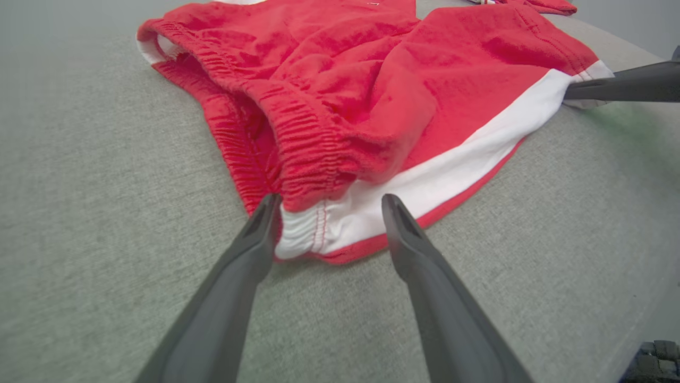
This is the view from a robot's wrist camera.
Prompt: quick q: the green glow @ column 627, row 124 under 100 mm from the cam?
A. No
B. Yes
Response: A

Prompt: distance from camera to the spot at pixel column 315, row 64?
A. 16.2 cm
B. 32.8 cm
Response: A

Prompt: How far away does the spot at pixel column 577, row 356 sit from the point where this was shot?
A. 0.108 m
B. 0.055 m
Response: A

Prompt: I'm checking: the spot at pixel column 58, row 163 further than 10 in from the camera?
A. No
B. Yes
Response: A

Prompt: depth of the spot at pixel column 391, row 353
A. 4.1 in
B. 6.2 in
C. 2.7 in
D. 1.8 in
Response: A

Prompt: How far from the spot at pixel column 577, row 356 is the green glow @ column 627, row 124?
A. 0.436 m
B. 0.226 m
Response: B

